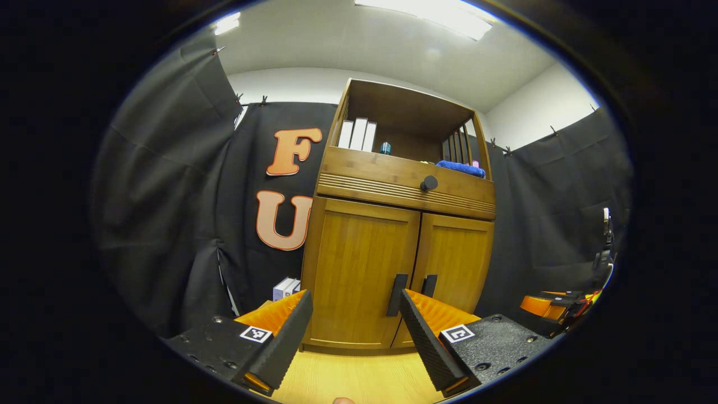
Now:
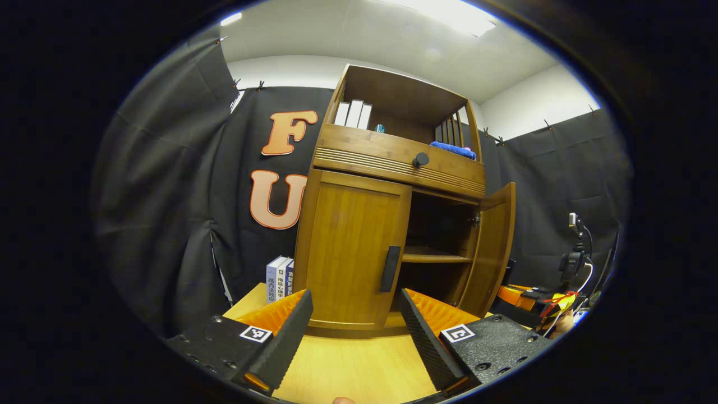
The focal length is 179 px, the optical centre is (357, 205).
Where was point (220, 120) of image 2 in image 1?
[224, 138]
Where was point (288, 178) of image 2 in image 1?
[294, 200]
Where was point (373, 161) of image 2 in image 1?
[379, 187]
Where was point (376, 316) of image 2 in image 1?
[383, 337]
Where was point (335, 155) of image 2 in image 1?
[339, 181]
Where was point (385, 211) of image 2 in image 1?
[392, 238]
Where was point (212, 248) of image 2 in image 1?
[219, 266]
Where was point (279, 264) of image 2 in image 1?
[286, 286]
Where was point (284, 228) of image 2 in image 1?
[290, 249]
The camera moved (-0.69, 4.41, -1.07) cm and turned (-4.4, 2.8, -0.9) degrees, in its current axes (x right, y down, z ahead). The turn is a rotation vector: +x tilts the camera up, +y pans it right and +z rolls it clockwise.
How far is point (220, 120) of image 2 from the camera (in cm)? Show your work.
Same point in image 1: (224, 138)
Lens distortion: too large to triangulate
Depth ≈ 65.5 cm
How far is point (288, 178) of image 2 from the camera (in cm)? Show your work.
Same point in image 1: (294, 200)
Lens distortion: small
With the camera's turn undone = (294, 200) rotated by (4.4, -2.8, 0.9) degrees = (284, 185)
Parallax in y = 185 - 178 = 7 px, too small to triangulate
Depth ≈ 82.2 cm
